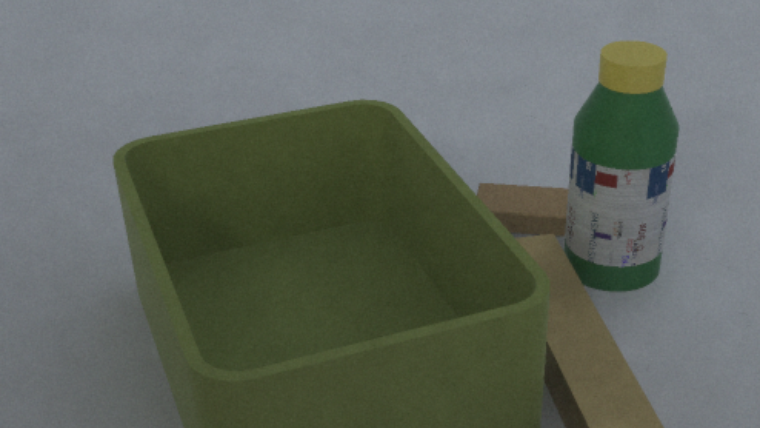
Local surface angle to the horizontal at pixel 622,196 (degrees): 90
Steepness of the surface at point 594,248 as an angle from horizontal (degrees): 90
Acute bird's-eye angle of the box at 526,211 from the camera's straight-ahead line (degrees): 79
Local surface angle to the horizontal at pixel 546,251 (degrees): 0
